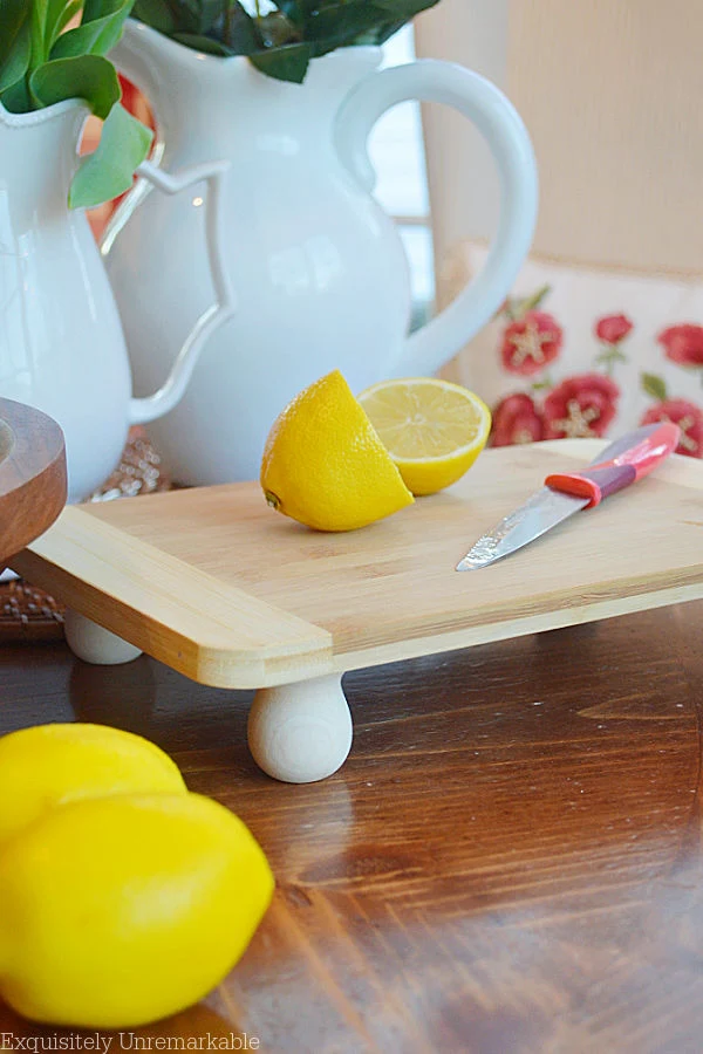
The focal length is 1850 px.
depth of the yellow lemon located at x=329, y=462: 74.8 centimetres
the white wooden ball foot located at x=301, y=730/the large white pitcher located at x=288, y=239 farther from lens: the large white pitcher
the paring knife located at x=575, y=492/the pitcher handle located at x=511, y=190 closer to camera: the paring knife
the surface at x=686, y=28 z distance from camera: 131.3 centimetres
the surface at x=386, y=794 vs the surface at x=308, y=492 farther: the surface at x=308, y=492
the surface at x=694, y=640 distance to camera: 78.5 centimetres
